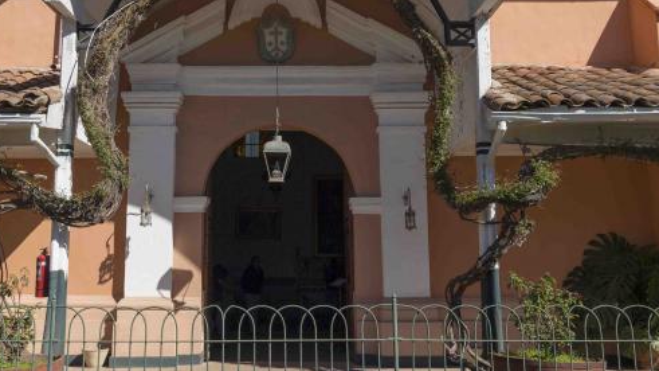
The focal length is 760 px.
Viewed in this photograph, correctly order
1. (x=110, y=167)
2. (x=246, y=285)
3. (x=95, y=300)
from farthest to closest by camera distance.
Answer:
(x=246, y=285) → (x=95, y=300) → (x=110, y=167)

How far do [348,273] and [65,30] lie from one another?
5504 millimetres

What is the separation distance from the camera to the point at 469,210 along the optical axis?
337 inches

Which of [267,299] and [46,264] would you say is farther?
[267,299]

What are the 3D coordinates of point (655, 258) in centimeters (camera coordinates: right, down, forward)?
(433, 96, 1048)

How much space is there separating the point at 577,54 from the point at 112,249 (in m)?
7.32

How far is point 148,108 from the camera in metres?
10.5

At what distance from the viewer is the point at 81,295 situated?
10400 millimetres

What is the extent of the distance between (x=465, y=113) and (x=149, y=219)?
447cm

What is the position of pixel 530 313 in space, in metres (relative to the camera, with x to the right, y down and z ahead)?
(2.02, 1.29, 7.89)

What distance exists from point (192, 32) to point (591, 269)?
6.47 metres

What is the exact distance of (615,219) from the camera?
11.1 metres

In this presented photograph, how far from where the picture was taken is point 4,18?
10845 millimetres

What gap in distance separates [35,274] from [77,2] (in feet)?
13.0

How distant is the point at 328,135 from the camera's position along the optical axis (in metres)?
10.9

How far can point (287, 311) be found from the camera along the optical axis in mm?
16461

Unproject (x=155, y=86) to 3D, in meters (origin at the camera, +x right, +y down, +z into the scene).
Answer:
(-2.49, -1.41, 10.57)

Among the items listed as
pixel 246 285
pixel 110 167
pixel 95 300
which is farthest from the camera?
pixel 246 285

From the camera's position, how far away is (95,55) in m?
8.65

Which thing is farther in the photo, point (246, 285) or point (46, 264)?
point (246, 285)

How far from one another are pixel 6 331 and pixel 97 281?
2.77 m

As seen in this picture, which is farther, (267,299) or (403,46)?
(267,299)

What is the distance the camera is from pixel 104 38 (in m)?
8.73
